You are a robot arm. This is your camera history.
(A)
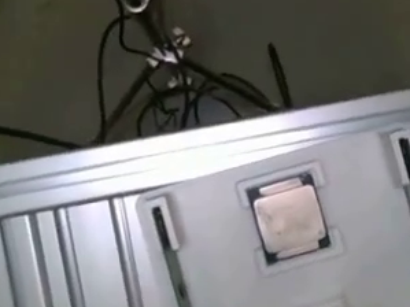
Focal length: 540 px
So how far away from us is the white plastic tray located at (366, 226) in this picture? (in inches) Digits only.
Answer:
14.5
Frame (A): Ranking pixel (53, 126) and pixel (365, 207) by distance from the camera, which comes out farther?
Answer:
pixel (53, 126)
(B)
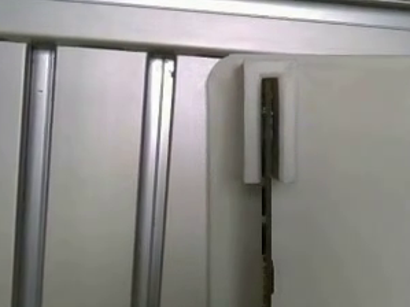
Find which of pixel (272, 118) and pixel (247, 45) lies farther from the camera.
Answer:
pixel (247, 45)
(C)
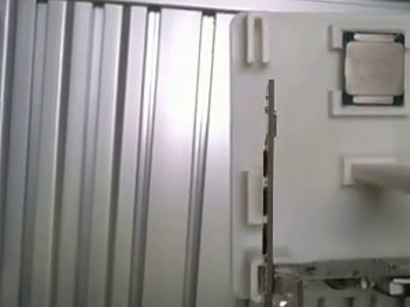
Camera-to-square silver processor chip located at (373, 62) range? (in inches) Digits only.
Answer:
14.7
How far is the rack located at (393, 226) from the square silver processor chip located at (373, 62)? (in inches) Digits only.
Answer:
4.7
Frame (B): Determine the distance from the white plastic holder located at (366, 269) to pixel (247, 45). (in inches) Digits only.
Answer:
3.3
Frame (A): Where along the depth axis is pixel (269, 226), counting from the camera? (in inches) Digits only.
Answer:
14.0
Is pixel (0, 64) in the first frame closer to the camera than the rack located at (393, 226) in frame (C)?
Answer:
no
